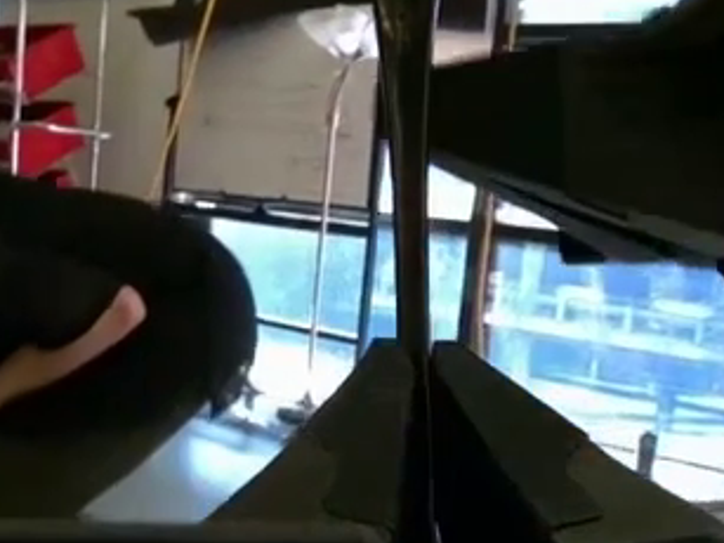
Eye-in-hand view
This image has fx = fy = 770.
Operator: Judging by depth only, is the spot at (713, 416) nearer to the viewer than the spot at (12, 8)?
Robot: yes
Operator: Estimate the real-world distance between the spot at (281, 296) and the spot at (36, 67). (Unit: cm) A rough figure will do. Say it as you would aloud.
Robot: one hundred forty-three centimetres
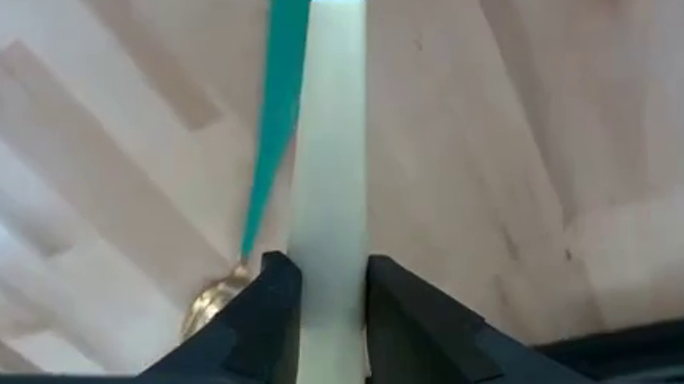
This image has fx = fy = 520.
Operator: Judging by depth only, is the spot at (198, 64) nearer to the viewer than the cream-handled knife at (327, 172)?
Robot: no
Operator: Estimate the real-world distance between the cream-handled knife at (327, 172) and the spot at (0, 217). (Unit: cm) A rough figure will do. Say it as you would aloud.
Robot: twenty centimetres
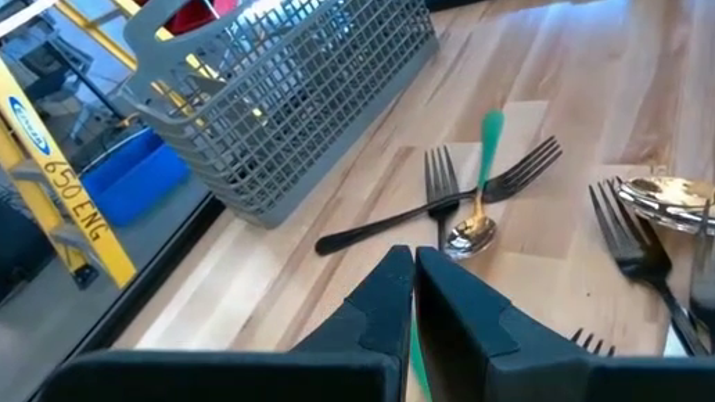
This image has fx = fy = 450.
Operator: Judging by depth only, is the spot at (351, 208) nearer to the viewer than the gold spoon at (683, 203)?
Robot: no
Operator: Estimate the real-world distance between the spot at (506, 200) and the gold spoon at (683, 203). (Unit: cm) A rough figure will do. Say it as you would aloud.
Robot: eleven centimetres
